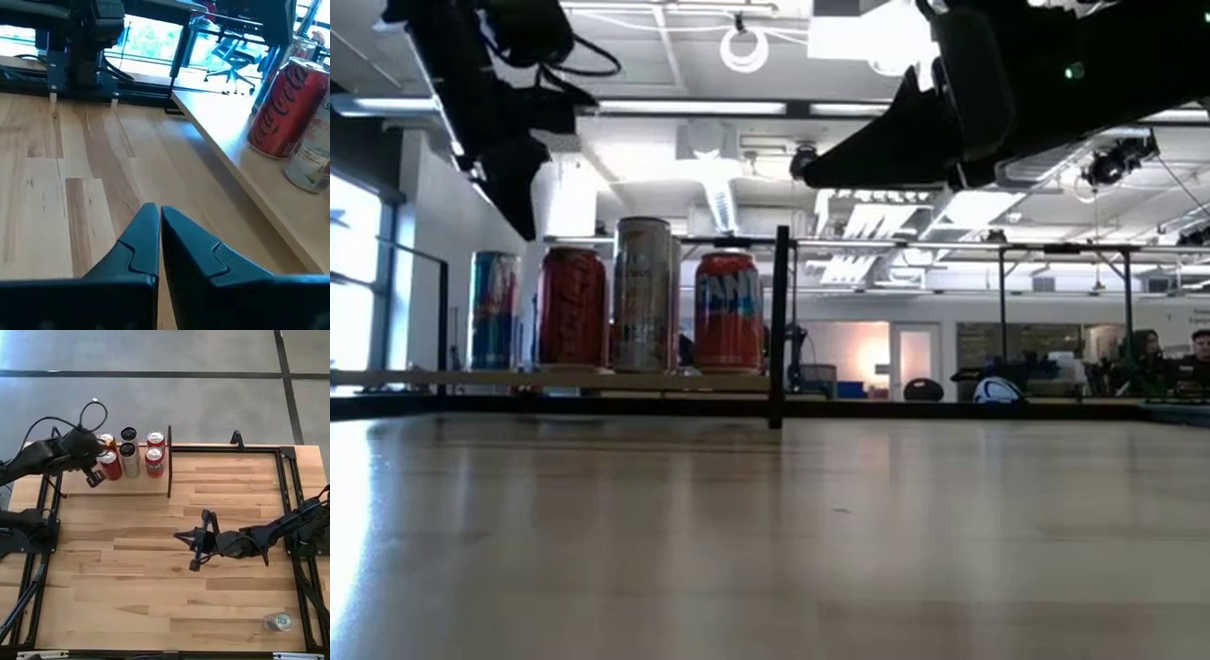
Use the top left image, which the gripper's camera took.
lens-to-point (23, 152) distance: 35.9 centimetres
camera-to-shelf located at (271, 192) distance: 35.4 centimetres
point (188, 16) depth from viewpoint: 94.4 centimetres
